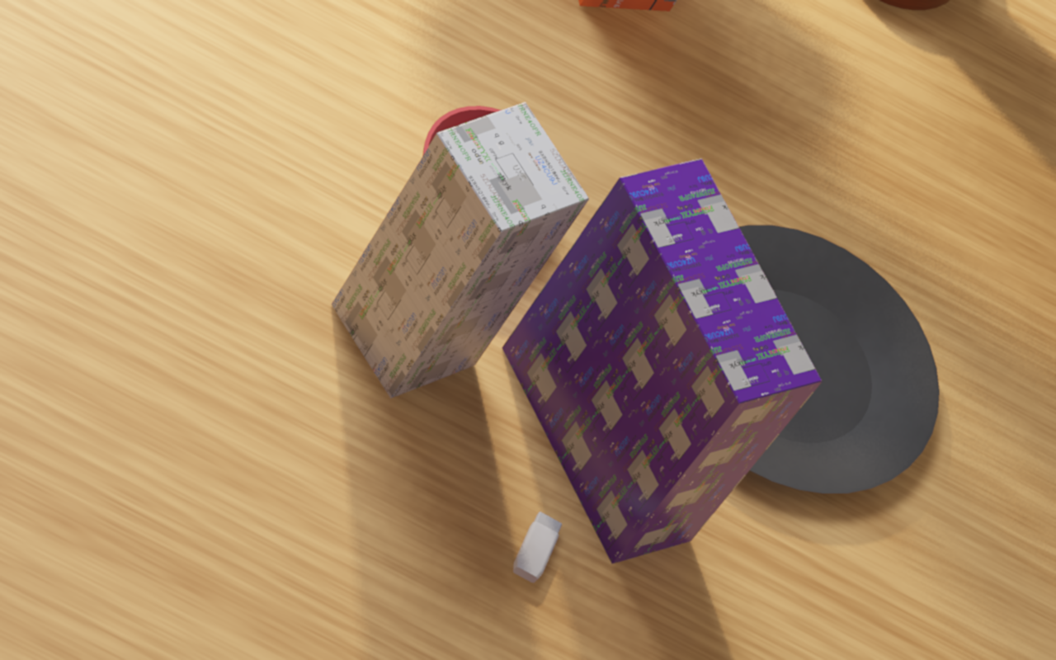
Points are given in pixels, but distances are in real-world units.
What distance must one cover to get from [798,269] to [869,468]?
15.9 cm

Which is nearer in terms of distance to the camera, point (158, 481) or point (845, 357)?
point (158, 481)

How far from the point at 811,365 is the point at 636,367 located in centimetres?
11.9

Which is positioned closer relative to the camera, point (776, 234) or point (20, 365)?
point (20, 365)

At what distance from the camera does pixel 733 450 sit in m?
2.604

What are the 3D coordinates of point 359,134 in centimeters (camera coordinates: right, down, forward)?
(-11.4, -13.2, 280.6)

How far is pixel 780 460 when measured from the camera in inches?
109.29

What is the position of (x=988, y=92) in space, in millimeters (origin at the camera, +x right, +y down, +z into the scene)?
(336, -173, 3039)

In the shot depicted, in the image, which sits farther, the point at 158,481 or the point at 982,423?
the point at 982,423

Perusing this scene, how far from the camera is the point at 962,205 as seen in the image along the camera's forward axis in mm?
2971

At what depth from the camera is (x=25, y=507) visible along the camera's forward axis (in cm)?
255.8

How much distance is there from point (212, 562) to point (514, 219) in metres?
0.286

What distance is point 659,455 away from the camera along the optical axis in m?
2.620

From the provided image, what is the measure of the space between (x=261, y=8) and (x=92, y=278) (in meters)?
0.268

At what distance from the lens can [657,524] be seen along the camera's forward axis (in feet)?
8.748

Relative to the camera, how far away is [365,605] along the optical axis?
261.1 centimetres

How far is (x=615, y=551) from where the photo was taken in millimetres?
2689
